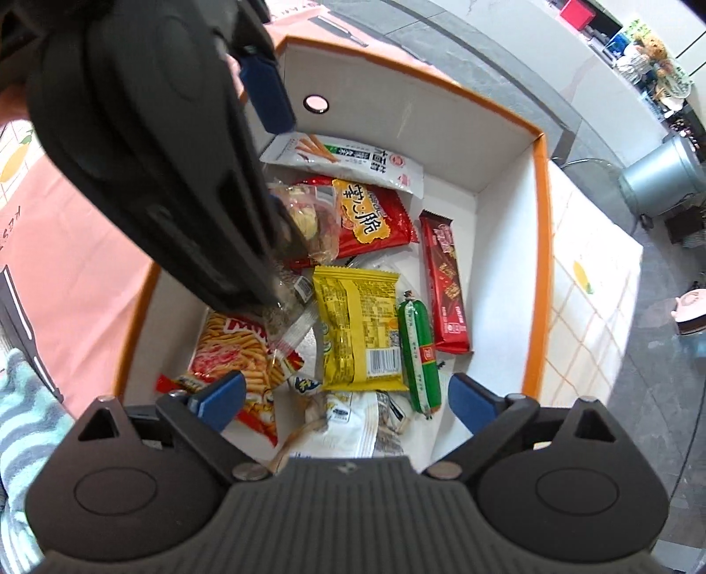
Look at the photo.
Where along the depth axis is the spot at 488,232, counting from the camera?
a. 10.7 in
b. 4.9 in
a
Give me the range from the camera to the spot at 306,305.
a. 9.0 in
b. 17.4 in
a
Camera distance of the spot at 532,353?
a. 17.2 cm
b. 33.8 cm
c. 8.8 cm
a
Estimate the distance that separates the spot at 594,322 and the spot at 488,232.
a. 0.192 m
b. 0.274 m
a
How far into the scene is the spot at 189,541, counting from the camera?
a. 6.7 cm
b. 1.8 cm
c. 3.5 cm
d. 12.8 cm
c
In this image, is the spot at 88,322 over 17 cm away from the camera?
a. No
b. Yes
b
